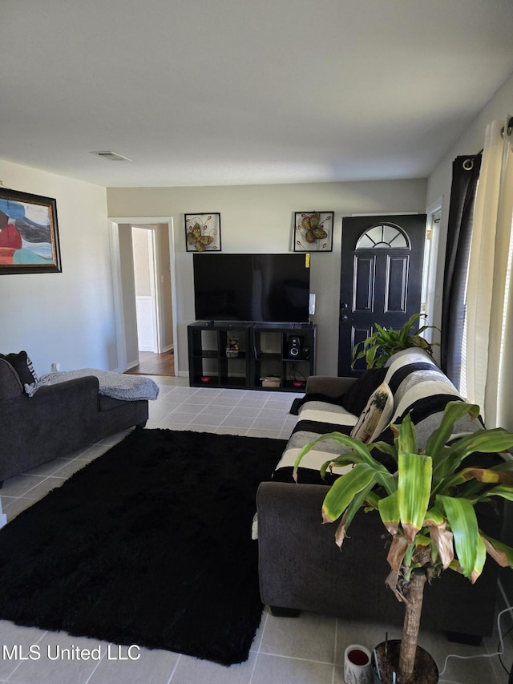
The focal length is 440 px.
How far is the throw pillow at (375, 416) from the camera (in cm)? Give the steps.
Endpoints: (387, 383), (357, 439)
Physical size ≈ 34.6 cm
Size in pixels = sqrt((387 - 357)^2 + (439 - 383)^2) = 64 px
Distance = focal length * physical size / size in pixels = 440 * 34.6 / 64 = 237.9 cm
